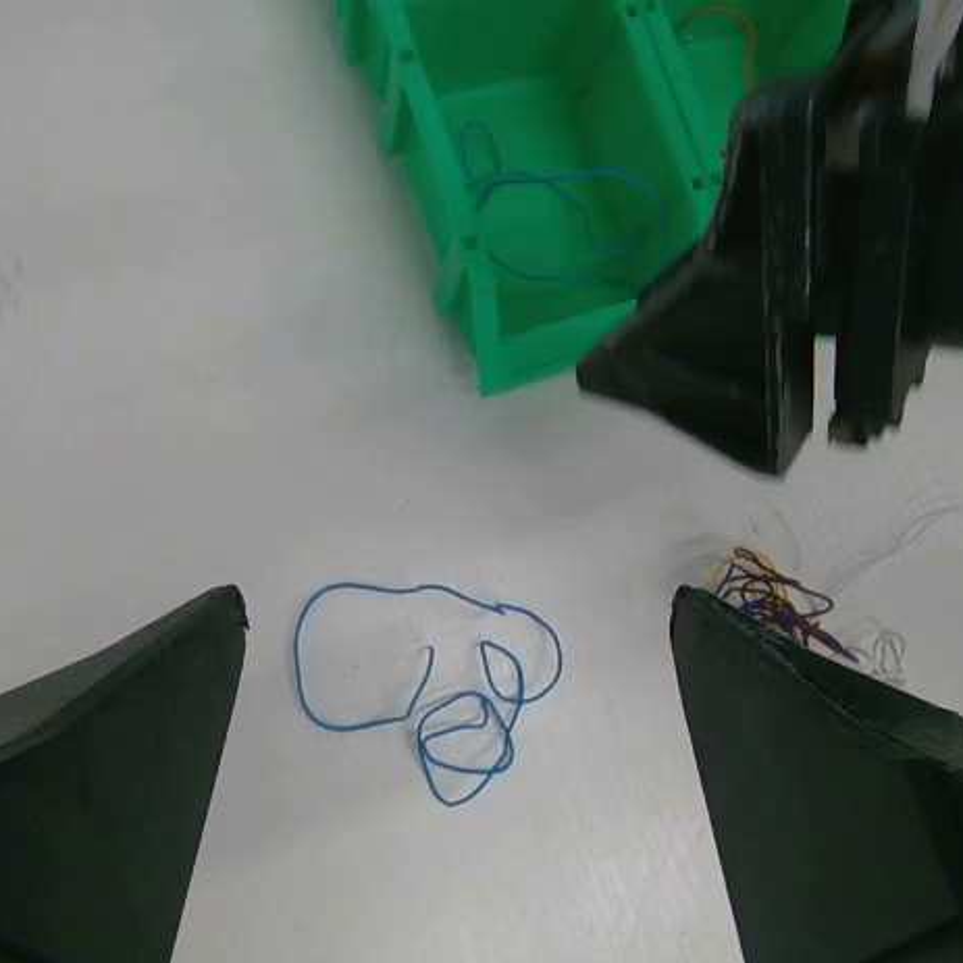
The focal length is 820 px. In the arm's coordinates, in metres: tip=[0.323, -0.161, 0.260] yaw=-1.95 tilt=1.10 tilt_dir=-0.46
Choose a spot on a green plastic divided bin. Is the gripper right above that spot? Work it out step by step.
Green plastic divided bin: pixel (493, 88)
Spot straight below the gripper: (379, 653)
Gap right in the picture ≈ 0.054 m
Gap up in the picture ≈ 0.304 m
Picture right, in the arm's axes = (cos(yaw), sin(yaw)) = (cos(-1.95), sin(-1.95)) = (-0.370, -0.929)
Picture up, in the arm's axes = (-sin(yaw), cos(yaw)) = (0.929, -0.370)
Move = gap right · picture right + gap up · picture up = 0.054 · (-0.370, -0.929) + 0.304 · (0.929, -0.370) = (0.262, -0.163) m
New position = tip + move = (0.323, -0.161) + (0.262, -0.163) = (0.585, -0.324) m
Length of the move = √(0.262² + (-0.163)²) = 0.309 m
Lined up (within 0.02 m)? 0.309 ≥ 0.02, so no
